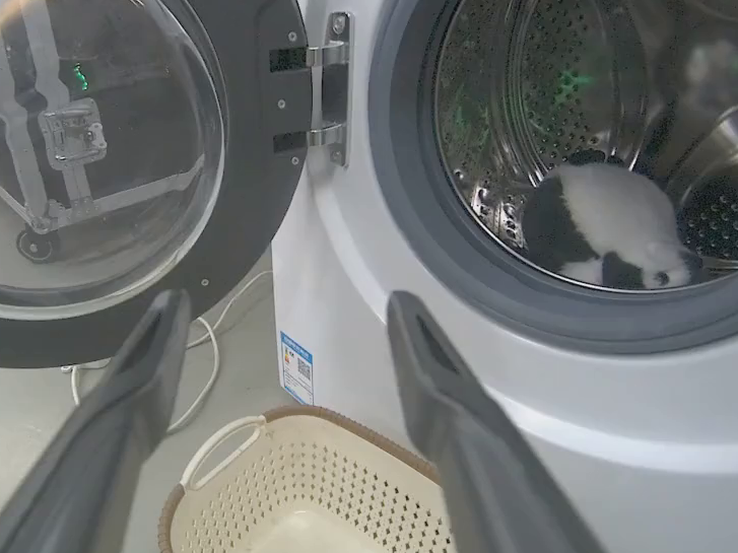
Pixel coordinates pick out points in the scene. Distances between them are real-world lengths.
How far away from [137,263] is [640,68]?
24.58 inches

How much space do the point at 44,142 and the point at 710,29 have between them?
0.685 metres

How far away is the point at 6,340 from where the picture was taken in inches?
15.68

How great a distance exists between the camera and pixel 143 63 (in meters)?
0.328

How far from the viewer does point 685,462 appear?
1.209 ft

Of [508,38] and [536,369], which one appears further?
[508,38]

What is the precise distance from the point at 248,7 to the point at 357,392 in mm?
425

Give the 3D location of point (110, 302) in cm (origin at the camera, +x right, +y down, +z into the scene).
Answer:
(-20.3, 2.1, 36.3)

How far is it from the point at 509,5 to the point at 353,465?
622 mm

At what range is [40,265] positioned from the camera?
35.1 centimetres

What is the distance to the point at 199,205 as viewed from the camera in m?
0.373

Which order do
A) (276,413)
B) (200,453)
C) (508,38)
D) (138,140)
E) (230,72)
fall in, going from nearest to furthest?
(138,140)
(230,72)
(200,453)
(276,413)
(508,38)

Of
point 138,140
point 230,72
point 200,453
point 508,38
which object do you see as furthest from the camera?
point 508,38

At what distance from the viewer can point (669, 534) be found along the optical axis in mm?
390

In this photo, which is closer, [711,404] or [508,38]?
[711,404]

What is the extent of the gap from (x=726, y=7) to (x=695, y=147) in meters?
0.148

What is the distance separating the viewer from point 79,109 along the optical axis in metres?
0.324

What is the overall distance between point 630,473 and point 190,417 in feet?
1.879

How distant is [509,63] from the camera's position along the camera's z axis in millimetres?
718

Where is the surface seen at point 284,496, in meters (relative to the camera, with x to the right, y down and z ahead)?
(-0.103, 0.271, 0.598)

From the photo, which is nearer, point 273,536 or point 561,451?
point 561,451

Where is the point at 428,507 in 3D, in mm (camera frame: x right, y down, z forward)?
(59, 235, 519)

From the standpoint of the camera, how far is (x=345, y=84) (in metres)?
0.467
